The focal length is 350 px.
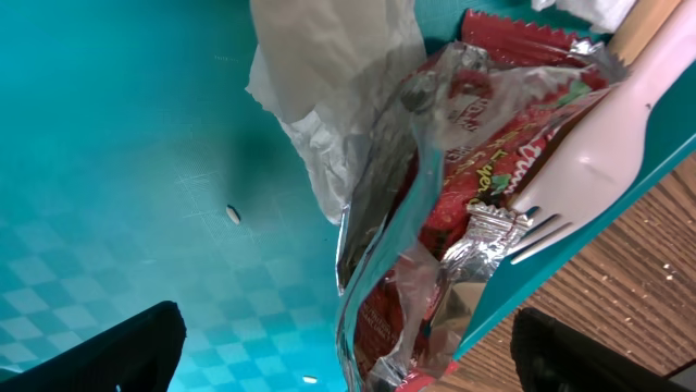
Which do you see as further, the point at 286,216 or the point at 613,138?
the point at 286,216

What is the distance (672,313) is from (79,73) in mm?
231

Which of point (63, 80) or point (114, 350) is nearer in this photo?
point (114, 350)

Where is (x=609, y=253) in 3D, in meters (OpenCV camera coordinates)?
(0.099, 0.021, 0.133)

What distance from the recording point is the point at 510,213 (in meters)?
0.100

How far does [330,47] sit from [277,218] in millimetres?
58

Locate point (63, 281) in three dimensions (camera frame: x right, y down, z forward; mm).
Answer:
(-105, 31, 128)

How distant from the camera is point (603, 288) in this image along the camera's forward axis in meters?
0.142

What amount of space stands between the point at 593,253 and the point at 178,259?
15.3 cm

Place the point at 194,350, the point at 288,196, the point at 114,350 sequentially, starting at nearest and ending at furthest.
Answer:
the point at 114,350 < the point at 288,196 < the point at 194,350

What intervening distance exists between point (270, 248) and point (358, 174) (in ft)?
0.170

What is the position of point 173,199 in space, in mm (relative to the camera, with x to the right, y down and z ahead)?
(-56, 1, 113)

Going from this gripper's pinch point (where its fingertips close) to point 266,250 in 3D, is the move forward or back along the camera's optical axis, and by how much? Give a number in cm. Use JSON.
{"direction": "forward", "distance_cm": 2.8}

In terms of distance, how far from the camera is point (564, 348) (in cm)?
7.4

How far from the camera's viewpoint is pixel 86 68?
0.092m

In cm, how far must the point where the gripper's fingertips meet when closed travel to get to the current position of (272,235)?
4.1

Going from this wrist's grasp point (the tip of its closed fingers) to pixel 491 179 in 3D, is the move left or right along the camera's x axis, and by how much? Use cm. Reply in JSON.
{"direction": "right", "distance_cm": 3.9}

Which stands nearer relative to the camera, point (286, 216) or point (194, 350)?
point (286, 216)

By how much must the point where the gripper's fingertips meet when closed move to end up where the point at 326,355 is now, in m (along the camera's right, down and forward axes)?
(-0.009, 0.035, 0.058)

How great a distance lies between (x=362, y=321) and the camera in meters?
0.078

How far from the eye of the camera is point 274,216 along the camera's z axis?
0.116 m

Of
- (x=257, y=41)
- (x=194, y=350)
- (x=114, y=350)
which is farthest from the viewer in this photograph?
(x=194, y=350)

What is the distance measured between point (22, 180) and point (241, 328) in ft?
0.292

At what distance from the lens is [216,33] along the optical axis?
8.9cm

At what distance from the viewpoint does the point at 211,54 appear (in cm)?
9.1

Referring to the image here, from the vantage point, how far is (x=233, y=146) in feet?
0.340

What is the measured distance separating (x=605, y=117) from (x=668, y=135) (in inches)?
0.82
